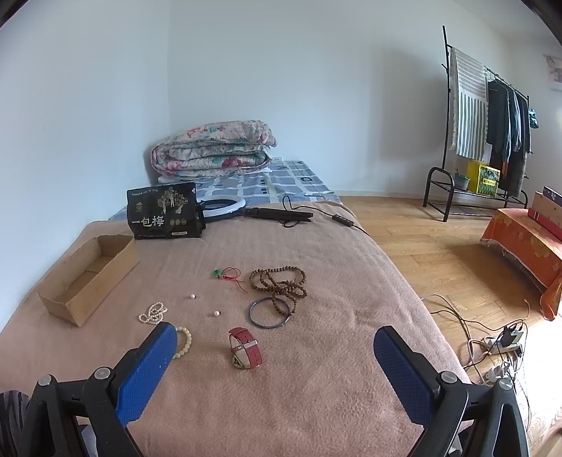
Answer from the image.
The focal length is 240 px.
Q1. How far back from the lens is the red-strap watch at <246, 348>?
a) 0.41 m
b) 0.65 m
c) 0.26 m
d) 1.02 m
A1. c

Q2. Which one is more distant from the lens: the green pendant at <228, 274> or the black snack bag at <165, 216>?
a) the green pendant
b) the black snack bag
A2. b

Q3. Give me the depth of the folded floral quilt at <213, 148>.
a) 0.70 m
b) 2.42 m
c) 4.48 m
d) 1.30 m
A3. d

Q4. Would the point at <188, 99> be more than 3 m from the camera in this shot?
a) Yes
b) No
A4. b

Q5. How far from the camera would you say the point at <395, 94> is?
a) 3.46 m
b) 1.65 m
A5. b

